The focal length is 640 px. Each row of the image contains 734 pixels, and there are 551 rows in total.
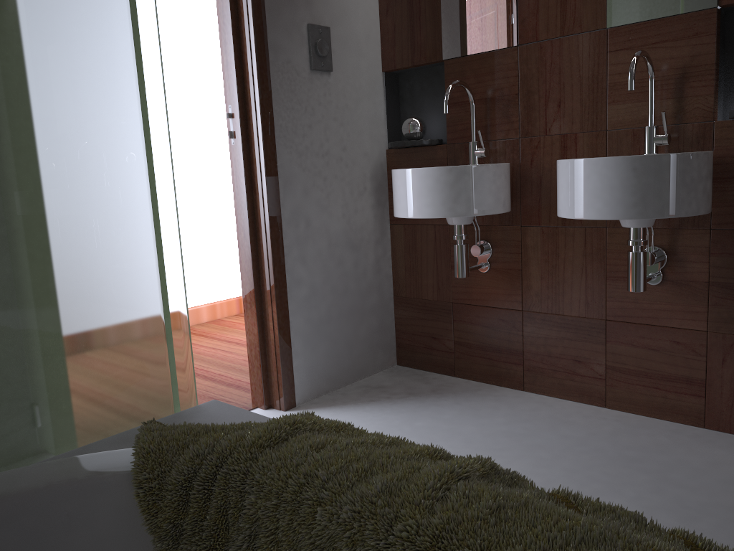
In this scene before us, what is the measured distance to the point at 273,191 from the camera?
2.27m

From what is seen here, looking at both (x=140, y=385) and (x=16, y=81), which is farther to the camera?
(x=140, y=385)

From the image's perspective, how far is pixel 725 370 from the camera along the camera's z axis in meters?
1.95

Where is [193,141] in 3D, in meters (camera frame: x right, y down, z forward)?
(-1.04, -0.80, 3.81)

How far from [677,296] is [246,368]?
182 cm

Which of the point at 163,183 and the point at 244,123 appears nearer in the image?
the point at 163,183

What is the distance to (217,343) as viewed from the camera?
341 cm

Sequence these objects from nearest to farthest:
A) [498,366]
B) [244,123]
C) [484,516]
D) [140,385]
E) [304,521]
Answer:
[484,516] < [304,521] < [140,385] < [244,123] < [498,366]

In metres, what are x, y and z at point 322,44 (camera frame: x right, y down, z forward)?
(-0.16, -0.86, 2.37)

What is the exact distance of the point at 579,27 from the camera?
2.08 meters

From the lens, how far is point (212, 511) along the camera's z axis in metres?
0.79

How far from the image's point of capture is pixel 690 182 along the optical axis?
65.3 inches

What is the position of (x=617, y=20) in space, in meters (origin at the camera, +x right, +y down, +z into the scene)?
(0.79, -0.80, 2.00)

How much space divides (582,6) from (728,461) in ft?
4.80

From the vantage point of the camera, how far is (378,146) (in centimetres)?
267

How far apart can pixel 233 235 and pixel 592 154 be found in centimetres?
253

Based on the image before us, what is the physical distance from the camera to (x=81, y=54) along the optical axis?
3.30 feet

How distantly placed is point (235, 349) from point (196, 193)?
1105 millimetres

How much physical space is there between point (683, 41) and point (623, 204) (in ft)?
2.00

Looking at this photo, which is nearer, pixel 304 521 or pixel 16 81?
pixel 304 521

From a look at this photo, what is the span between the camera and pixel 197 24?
3778 mm

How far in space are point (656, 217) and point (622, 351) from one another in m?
0.65

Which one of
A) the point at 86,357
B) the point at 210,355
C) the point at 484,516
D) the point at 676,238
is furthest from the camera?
the point at 210,355
